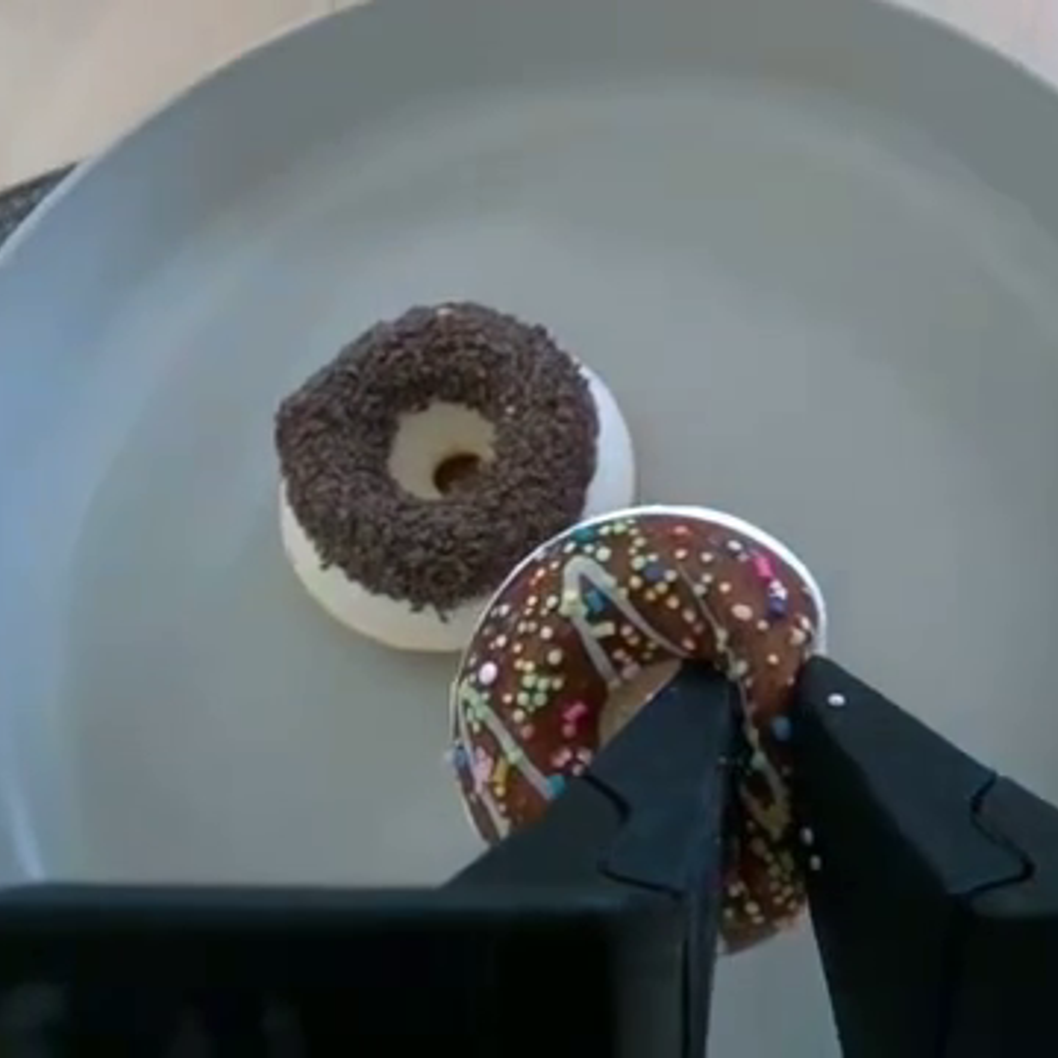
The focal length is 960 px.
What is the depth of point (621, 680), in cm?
10.6
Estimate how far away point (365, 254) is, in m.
0.163
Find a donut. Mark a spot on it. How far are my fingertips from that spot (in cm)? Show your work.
Where the fingertips would meet: at (760, 707), depth ~ 11.0 cm
Donut: at (451, 442), depth ~ 12.8 cm
Forward = object depth - fingertip depth = 12.8 - 11.0 = 1.8 cm
Right of the fingertips ~ -4.0 cm
Down from the fingertips ~ -3.2 cm
Distance = sqrt(forward**2 + right**2 + down**2) = sqrt(1.8**2 + (-4.0)**2 + (-3.2)**2) = 5.4 cm
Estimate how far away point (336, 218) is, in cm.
16.4
